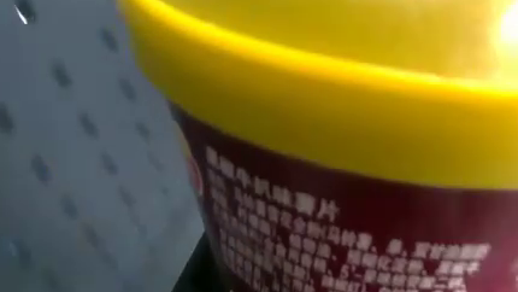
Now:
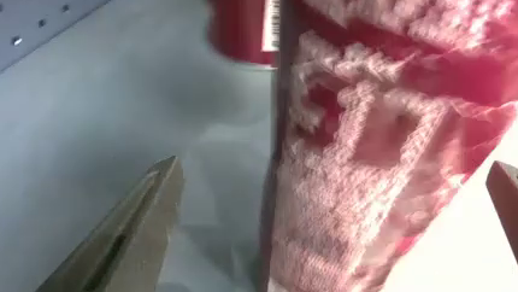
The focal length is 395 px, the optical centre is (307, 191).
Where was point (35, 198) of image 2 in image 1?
out of view
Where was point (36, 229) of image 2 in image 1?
out of view
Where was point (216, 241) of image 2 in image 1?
out of view
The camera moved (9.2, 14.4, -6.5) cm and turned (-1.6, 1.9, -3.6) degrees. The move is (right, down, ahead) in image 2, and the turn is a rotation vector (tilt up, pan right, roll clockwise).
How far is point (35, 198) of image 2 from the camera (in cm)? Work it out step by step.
In image 1: out of view, so can't triangulate
Estimated depth: about 22.1 cm
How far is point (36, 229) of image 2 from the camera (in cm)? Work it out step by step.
In image 1: out of view, so can't triangulate
Estimated depth: about 21.0 cm
